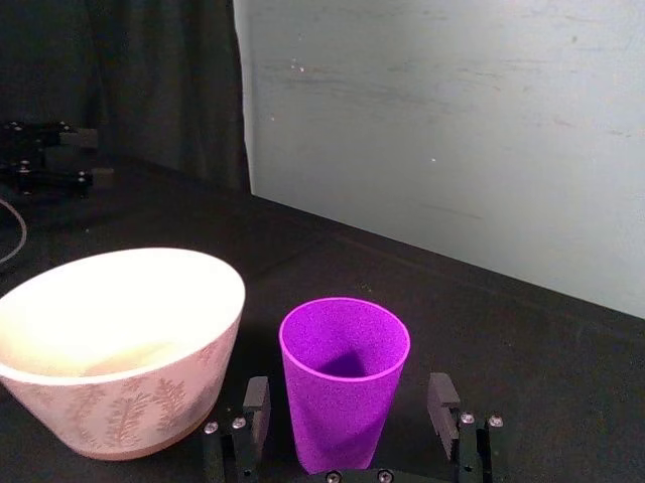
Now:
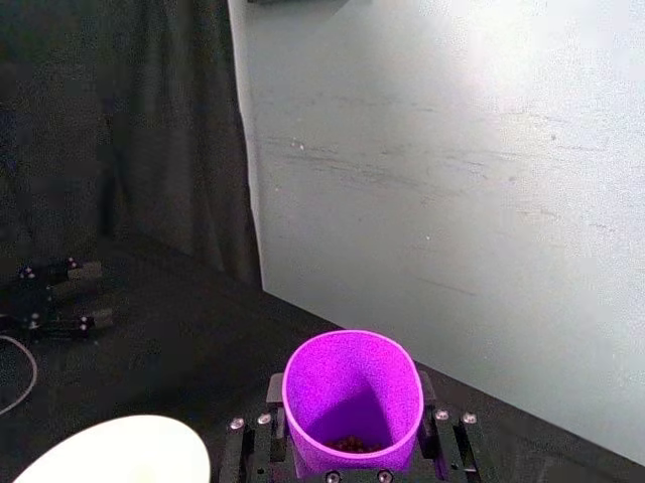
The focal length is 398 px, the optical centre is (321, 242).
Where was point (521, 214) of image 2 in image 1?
[534, 127]
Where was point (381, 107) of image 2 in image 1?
[391, 18]
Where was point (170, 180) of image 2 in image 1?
[159, 102]
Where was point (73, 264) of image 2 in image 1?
[65, 127]
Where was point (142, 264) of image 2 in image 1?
[132, 176]
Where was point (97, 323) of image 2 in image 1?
[95, 182]
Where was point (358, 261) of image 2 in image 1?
[357, 190]
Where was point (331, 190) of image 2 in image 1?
[331, 115]
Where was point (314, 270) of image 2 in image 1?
[310, 204]
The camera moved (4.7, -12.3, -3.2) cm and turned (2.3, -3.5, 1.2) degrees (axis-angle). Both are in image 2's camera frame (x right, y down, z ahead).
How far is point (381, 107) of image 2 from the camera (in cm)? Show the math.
Match in image 1: (391, 18)
Lens distortion: small
Without the rotation = (391, 18) rotated by (-2.3, 3.5, -1.2) degrees = (410, 34)
Disparity in y = 34 - 107 = -73 px
Pixels from centre = 34 - 242 = -208 px
Depth = (focal length · move down - pixels from centre · move ahead) / disparity = (398 · (-12.3) - (-208) · (-3.2)) / (-73) = (-4895.4 - 665.6) / (-73) = -5561 / (-73) = 76.2 cm
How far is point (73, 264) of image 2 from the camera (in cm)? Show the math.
Match in image 1: (65, 127)
Lens distortion: small
Without the rotation = (65, 127) rotated by (-2.3, 3.5, -1.2) degrees = (98, 153)
Disparity in y = 153 - 264 = -111 px
Pixels from centre = 153 - 242 = -89 px
Depth = (focal length · move down - pixels from centre · move ahead) / disparity = (398 · (-12.3) - (-89) · (-3.2)) / (-111) = (-4895.4 - 284.8) / (-111) = -5180.2 / (-111) = 46.7 cm
